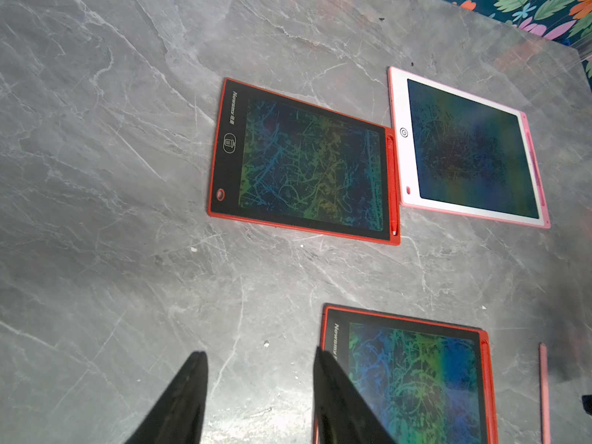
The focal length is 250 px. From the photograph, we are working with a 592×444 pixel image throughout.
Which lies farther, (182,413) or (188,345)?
(188,345)

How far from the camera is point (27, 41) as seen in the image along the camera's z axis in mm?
192

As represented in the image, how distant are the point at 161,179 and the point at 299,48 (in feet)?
0.753

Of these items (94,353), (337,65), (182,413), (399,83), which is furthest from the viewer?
(399,83)

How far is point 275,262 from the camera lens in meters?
0.244

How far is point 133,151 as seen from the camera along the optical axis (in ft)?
0.686

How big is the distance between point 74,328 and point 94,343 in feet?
0.059

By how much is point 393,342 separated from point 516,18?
64.0 cm

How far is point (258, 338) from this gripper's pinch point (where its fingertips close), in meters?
0.138

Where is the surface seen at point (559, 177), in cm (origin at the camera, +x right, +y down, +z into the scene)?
(44.1, -7.2, 47.6)

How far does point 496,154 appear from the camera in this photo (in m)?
0.418

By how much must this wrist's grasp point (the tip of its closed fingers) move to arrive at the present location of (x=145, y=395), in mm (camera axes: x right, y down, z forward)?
(-105, 75, 84)

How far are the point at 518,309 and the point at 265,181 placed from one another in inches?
14.71

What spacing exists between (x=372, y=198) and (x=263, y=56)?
201 millimetres

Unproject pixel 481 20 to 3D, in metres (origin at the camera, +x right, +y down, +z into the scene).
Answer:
(0.334, -0.346, 0.497)

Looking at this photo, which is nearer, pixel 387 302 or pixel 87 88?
pixel 87 88

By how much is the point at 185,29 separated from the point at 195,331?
0.288 m

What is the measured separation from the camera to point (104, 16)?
224 mm

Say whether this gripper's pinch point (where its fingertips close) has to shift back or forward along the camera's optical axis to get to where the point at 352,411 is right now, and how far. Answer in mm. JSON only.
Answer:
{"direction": "back", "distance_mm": 27}

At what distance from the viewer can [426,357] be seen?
0.945 feet

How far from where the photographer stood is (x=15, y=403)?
0.482 feet

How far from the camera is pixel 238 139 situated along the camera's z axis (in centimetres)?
25.1

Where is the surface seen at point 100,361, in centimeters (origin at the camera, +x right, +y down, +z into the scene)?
(-14.8, 9.9, 17.1)

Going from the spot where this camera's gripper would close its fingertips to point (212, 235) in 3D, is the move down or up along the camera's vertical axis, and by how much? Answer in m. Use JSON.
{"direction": "up", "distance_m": 0.039}

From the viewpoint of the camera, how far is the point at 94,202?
0.620 feet

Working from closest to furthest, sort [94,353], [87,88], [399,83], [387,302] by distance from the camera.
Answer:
[94,353] < [87,88] < [387,302] < [399,83]
